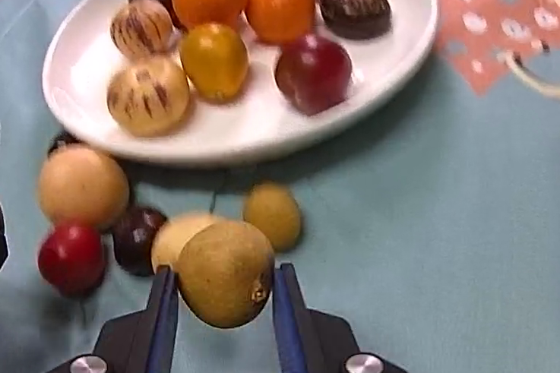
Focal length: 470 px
**Question:** If the red tomato at x=71, y=260 were slid sideways to the farther side edge of the photo, which edge would it reach, left or right?
**Answer:** right

**Question:** If a cloth were dragged sideways across the view toward the left, which would be the final one it met, the small brown-yellow fruit at x=223, y=267 or the red tomato at x=71, y=260?
**Answer:** the red tomato

**Question:** If an editor dragged the two together until they overlapped, respecting occlusion by depth, which of the pale yellow fruit at x=270, y=204 or the small brown-yellow fruit at x=223, y=267 would stay fully visible?
**Answer:** the small brown-yellow fruit

**Question:** After rotating the image 180 degrees, would the pale yellow fruit at x=270, y=204 be shown higher than the red tomato at x=71, y=260?
**Answer:** no

